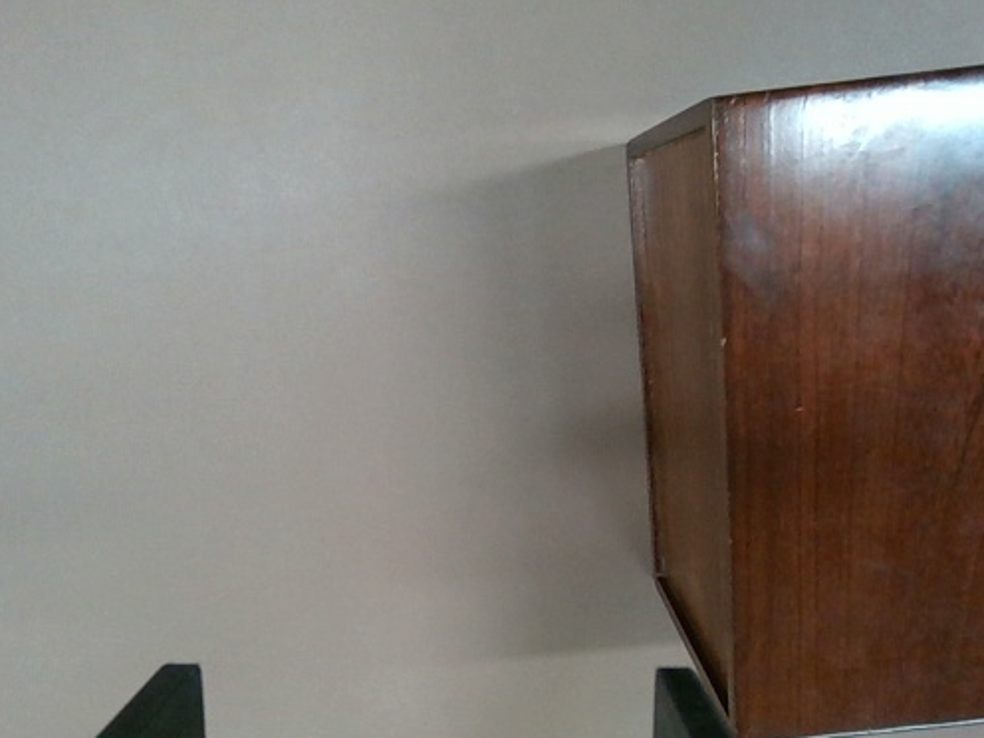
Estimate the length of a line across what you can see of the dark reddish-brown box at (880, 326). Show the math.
Actual size ≈ 33.9 cm
Endpoints: (864, 81), (908, 722)
Size in the image = √((908 - 864)² + (722 - 81)²) = 643 px
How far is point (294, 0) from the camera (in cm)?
53.4
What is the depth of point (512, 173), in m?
0.560
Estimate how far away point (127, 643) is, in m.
0.651
